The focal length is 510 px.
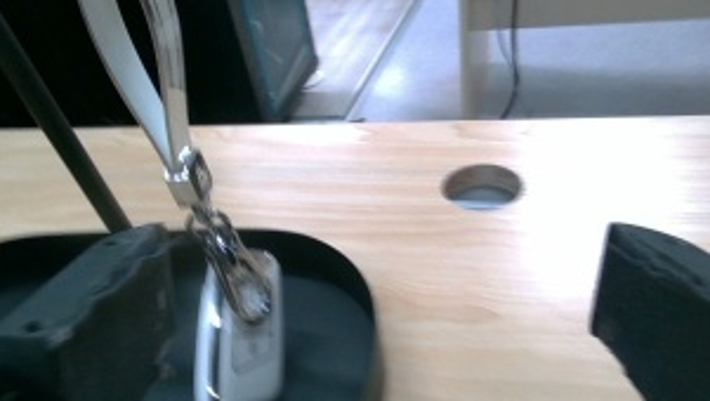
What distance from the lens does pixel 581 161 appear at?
12.93 inches

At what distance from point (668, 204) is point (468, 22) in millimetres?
1203

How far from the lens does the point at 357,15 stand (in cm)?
279.1

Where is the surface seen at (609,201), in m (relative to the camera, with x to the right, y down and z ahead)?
(0.145, 0.001, 0.295)

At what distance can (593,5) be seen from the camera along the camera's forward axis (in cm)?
123.0

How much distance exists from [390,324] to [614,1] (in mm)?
1230

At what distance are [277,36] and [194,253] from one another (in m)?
1.646

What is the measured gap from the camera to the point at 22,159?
47.8cm

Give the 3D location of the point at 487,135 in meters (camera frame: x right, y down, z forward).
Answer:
(0.094, -0.046, 0.370)

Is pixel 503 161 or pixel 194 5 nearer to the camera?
pixel 503 161

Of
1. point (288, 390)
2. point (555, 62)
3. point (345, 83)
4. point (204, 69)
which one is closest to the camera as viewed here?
point (288, 390)

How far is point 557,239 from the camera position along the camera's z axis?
10.92 inches

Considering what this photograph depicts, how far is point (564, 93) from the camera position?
1720 millimetres

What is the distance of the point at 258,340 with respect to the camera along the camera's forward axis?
0.209 metres

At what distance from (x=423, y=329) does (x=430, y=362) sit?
0.063 feet

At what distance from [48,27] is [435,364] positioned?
50.46 inches

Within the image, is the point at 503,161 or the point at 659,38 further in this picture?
the point at 659,38

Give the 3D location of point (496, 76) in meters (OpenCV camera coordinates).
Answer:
(0.501, -0.437, 1.850)

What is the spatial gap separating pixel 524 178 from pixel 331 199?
12.3 centimetres

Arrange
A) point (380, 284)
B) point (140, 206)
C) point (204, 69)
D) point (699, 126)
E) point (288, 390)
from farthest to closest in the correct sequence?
point (204, 69), point (140, 206), point (699, 126), point (380, 284), point (288, 390)

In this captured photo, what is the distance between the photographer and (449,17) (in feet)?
8.339

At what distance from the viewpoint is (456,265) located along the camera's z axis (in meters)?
0.273
